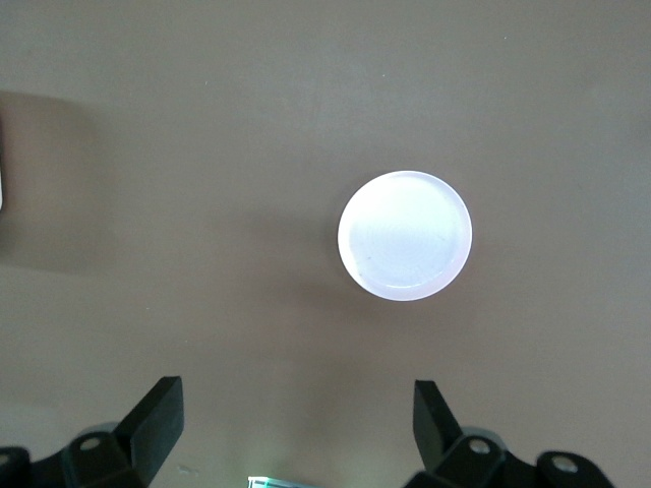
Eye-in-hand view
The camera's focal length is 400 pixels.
**please estimate depth for the point at (30, 276)
A rough figure will do. Write numbers in words.**
sixty-two centimetres

**What depth would a depth sensor at the camera report for the point at (340, 37)? A rough figure will do. Write numbers in words.**
fifty-two centimetres

**i need the depth for the white plate seen at (406, 235)
A rough figure will do. Write numbers in words.**
fifty-seven centimetres

**camera to the point at (224, 267) distance pls
A rough figure will do. Write numbers in words.**
sixty centimetres

